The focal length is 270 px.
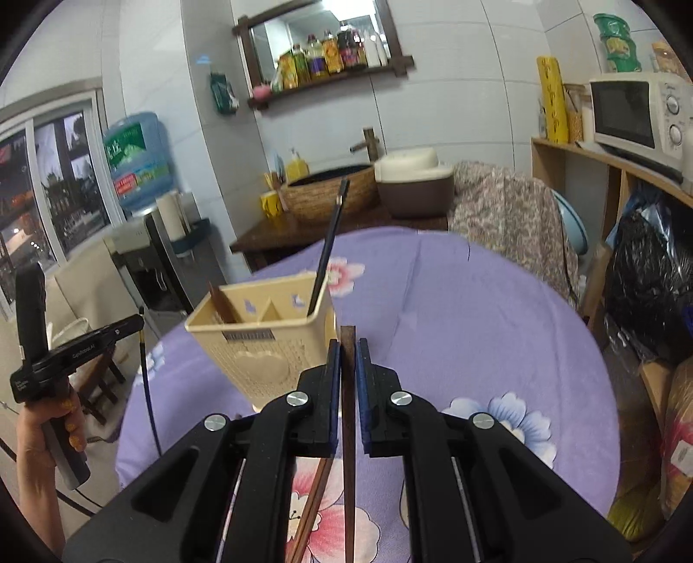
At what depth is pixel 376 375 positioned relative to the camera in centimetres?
9.5

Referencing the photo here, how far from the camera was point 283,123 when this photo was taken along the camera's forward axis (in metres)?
1.102

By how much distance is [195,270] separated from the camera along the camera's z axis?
0.984 m

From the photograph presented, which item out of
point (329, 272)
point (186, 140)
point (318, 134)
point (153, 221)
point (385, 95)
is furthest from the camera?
point (318, 134)

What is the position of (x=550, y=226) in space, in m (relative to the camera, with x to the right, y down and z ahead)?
(0.635, -0.167, 0.644)

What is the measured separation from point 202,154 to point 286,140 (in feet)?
1.468

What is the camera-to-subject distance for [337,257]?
625 millimetres

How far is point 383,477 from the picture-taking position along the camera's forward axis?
0.682ft

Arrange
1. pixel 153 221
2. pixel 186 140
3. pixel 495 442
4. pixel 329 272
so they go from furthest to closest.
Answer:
pixel 186 140 > pixel 153 221 > pixel 329 272 > pixel 495 442

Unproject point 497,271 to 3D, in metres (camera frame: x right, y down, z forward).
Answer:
(0.276, -0.014, 0.436)

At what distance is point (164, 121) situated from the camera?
777 millimetres

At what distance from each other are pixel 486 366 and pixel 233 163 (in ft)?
3.713

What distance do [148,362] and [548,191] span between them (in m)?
1.131

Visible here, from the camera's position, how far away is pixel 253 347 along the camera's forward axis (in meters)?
0.225

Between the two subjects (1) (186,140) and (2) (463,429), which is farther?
(1) (186,140)

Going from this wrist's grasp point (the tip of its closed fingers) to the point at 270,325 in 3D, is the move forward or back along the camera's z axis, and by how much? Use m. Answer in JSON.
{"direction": "forward", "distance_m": 0.076}

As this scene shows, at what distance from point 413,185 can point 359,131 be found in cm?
57.8

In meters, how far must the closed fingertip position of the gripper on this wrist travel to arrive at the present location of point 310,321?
0.077

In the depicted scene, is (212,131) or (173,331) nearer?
(173,331)

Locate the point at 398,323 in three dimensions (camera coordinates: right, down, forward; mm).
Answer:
(78, 67, 395)

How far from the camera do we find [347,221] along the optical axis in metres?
0.862

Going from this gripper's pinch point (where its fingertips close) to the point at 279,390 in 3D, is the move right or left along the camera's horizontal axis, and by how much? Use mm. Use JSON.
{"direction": "left", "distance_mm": 75}

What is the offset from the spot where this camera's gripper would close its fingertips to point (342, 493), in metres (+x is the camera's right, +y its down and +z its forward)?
(-0.006, 0.174, 0.071)

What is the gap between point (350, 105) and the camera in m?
1.002

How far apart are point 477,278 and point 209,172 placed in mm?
984

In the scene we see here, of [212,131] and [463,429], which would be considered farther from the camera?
[212,131]

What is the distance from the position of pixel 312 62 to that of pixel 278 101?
0.917 feet
